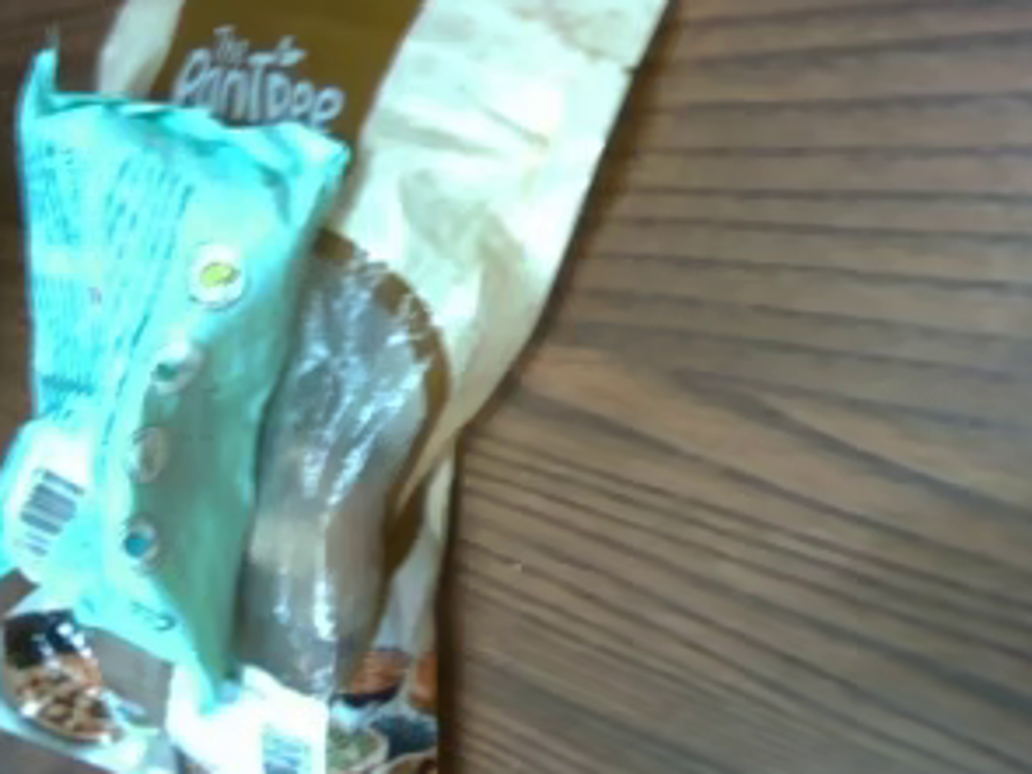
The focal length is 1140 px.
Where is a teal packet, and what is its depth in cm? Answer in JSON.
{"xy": [176, 201], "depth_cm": 21.5}
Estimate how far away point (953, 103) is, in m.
0.185
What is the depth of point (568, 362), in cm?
23.3
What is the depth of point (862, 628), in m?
0.207
